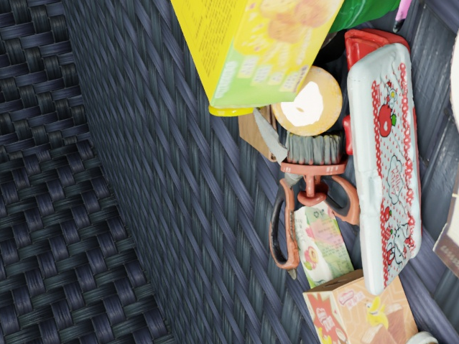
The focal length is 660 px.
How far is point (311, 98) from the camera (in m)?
0.57
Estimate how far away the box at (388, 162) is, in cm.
56.1
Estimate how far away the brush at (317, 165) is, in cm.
63.4
